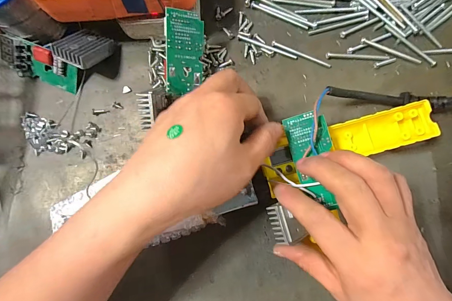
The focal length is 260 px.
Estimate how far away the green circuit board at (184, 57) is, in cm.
22.7
